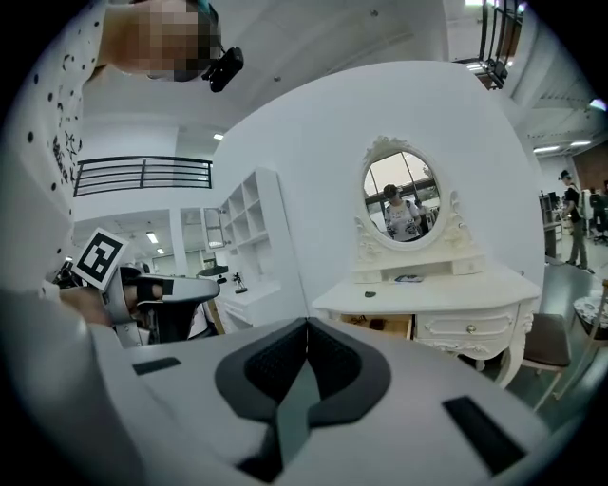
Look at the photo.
Input: What's the camera depth reading for the spot at pixel (217, 149)? (in cm)
Output: 257.7 cm
Input: How much more distant than the spot at pixel (339, 162) is the spot at pixel (180, 216)? (in cm)
Output: 134.4 cm
Input: how far away is the spot at pixel (215, 187) from the camera in this shot
(in cm)
Output: 274.8 cm
